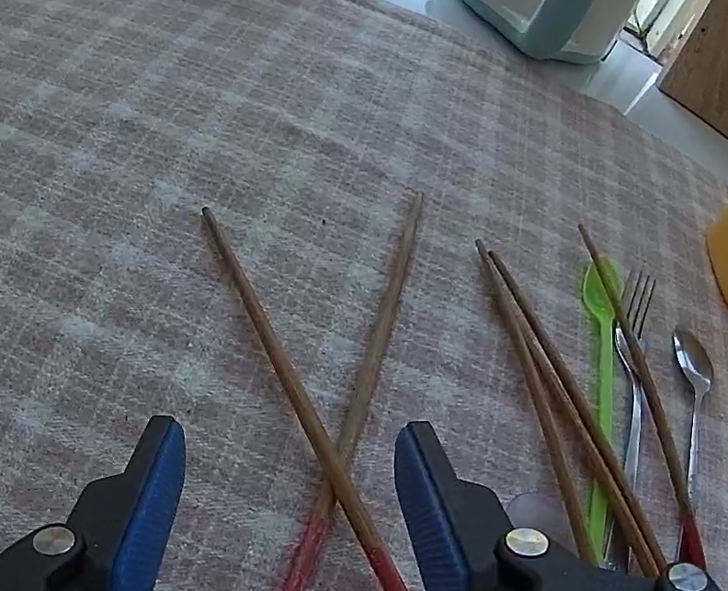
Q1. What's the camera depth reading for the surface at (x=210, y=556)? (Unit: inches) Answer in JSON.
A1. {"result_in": 6.9}

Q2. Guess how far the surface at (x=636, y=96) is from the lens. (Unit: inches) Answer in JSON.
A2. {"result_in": 19.0}

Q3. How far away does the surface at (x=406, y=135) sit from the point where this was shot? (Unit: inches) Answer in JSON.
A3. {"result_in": 12.6}

